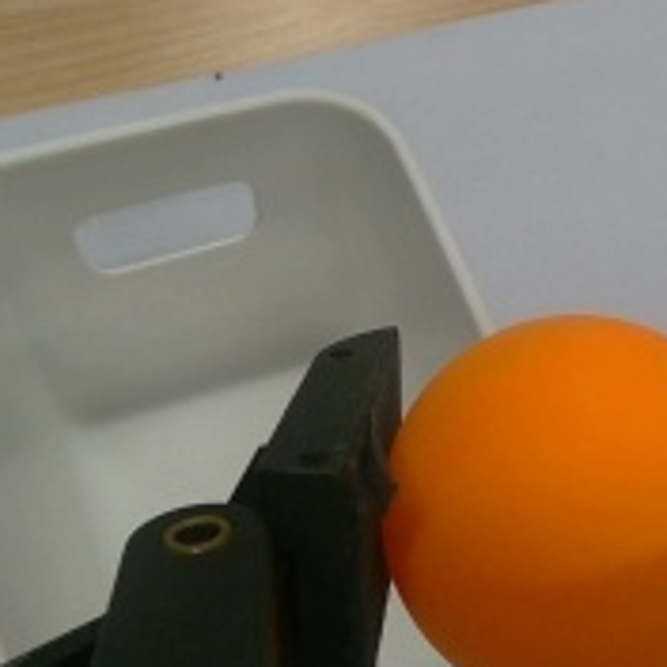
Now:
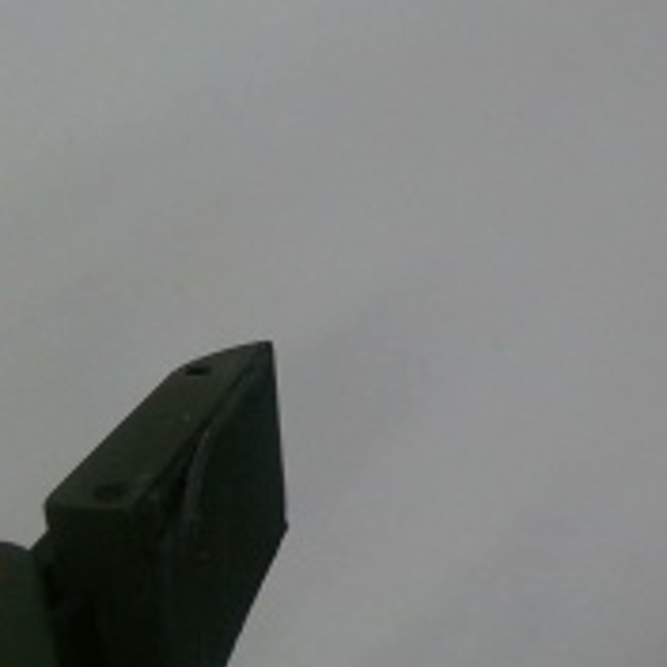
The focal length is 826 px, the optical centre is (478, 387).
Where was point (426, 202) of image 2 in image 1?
out of view
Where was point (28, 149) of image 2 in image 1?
out of view
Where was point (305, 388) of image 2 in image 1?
out of view
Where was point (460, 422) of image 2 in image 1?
out of view
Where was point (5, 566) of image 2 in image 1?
on the gripper
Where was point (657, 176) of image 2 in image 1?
out of view
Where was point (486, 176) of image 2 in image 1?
out of view
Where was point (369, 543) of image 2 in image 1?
out of view
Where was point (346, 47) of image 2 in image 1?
out of view
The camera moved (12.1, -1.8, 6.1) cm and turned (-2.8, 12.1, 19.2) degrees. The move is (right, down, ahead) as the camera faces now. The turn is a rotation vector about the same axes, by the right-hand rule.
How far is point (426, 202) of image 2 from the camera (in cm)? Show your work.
Same point in image 1: out of view, so can't triangulate
Depth ≈ 26.4 cm
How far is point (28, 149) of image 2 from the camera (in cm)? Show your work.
Same point in image 1: out of view, so can't triangulate
Depth ≈ 24.4 cm
